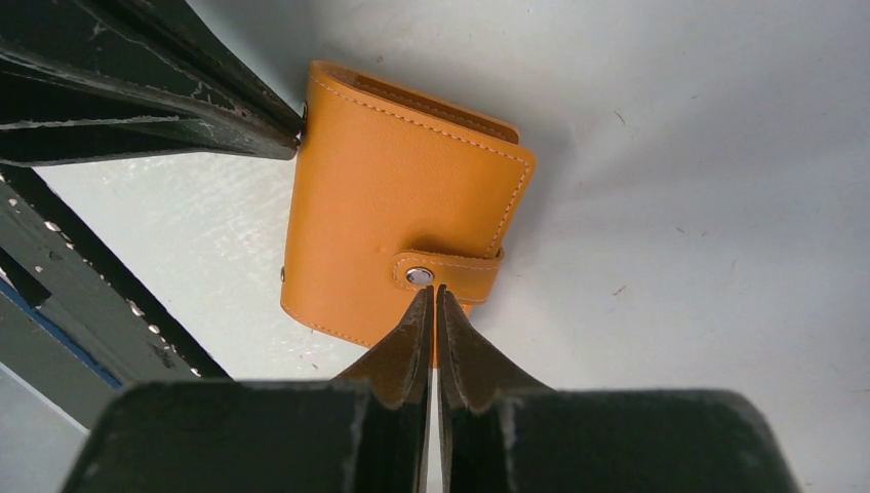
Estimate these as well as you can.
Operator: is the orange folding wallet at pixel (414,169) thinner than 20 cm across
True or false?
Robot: true
